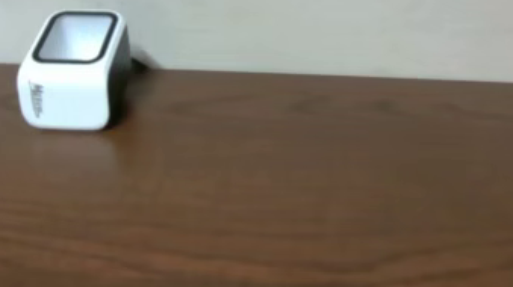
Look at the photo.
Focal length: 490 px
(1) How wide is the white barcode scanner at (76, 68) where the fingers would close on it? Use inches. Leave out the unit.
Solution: 4.2
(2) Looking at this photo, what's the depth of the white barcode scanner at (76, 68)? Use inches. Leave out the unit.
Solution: 18.1
